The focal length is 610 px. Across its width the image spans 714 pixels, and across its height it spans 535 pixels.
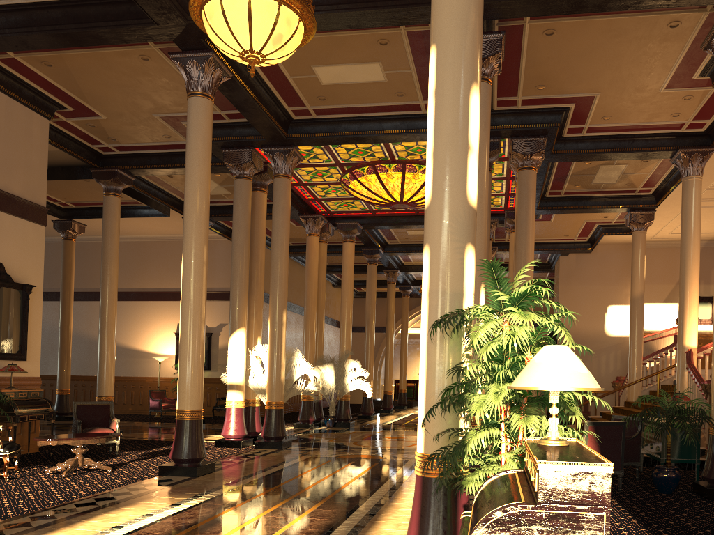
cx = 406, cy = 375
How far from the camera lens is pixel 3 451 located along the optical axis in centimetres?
784

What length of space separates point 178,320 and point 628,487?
17.4 meters

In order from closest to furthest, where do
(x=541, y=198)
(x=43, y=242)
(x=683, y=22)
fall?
(x=683, y=22), (x=43, y=242), (x=541, y=198)

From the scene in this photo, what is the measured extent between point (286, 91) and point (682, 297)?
8.21 meters

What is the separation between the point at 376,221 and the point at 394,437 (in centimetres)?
678

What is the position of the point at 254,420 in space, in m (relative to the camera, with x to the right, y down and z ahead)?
(-3.16, 0.95, 12.82)

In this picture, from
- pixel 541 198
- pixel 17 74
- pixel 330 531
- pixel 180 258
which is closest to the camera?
pixel 330 531

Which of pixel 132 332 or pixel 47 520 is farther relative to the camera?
pixel 132 332

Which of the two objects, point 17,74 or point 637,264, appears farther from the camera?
point 637,264

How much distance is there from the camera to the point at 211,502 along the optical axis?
264 inches

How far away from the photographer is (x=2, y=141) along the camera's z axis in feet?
32.1

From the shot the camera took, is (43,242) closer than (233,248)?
Yes

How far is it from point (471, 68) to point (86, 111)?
32.6 feet

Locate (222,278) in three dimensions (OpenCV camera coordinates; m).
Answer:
(-6.36, -3.36, 20.96)

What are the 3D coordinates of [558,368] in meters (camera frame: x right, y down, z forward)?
(0.66, -0.03, 2.58)

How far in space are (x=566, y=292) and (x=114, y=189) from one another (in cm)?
1474

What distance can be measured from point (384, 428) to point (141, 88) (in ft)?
33.4

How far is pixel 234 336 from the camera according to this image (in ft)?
39.4

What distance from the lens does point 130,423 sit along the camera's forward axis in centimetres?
1720

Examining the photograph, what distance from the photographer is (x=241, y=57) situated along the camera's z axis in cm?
582

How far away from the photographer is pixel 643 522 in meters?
6.15

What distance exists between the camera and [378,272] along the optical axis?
25.5 meters

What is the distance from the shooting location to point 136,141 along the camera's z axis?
12450mm
